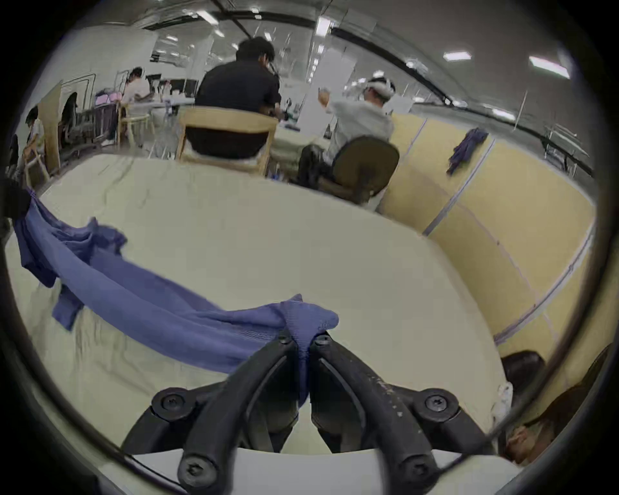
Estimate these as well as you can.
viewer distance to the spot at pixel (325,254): 46.0 cm.
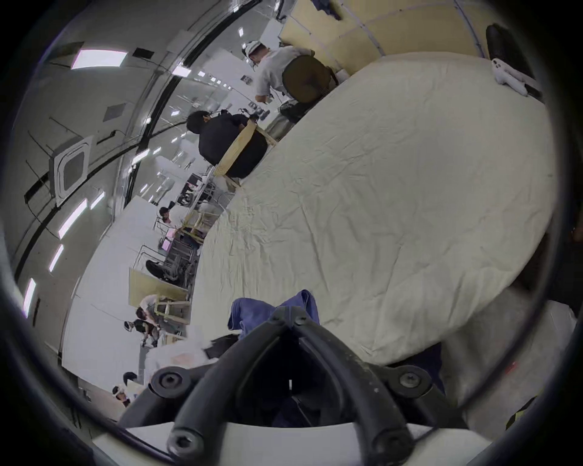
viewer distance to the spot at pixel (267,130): 181.8 cm.
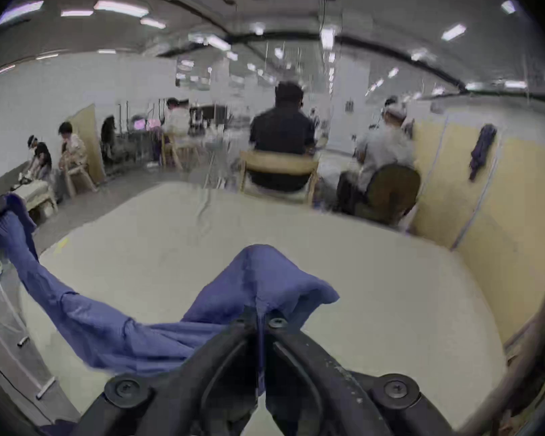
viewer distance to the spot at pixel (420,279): 60.4 cm.
